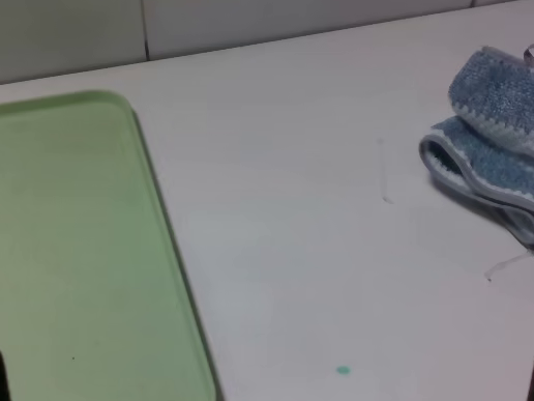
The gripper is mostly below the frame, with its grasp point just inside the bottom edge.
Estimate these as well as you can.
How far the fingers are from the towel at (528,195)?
Approximately 43.0 cm.
